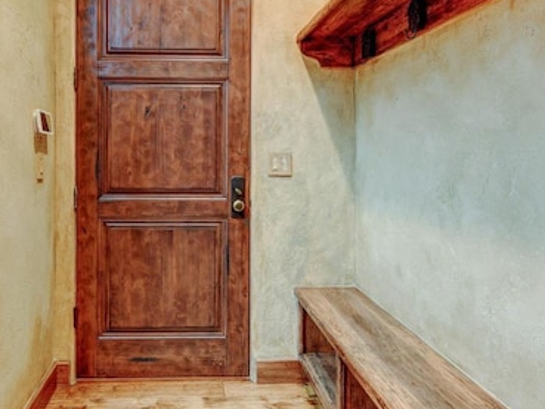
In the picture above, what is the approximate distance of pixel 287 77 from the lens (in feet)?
8.42

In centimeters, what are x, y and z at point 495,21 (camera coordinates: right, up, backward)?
(62, 52, -140)

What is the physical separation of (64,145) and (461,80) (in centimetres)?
190

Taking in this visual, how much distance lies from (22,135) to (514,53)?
1819mm

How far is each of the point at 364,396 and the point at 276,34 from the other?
180cm

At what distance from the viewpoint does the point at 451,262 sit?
1658 mm

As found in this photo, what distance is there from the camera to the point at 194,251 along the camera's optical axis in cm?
255

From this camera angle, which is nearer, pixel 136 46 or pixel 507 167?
pixel 507 167

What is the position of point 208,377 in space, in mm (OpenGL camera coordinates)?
(-357, -939, -2599)

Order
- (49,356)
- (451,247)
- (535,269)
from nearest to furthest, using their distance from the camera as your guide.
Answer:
(535,269), (451,247), (49,356)

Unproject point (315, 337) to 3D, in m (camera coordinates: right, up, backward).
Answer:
(0.21, -0.69, -2.55)

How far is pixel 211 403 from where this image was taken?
234 cm

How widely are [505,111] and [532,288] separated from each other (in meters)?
0.47

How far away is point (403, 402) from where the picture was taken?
1.36 metres

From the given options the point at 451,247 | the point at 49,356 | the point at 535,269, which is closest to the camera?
the point at 535,269

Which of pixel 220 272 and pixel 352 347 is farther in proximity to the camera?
pixel 220 272

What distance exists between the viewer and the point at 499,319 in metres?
1.41

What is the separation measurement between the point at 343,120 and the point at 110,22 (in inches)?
53.9

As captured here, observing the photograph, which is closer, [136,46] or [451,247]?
[451,247]

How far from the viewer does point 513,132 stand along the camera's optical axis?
134 cm

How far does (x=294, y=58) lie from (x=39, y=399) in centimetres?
214

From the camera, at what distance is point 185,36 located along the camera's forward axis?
2464 millimetres

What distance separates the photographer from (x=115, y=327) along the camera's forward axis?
2514mm
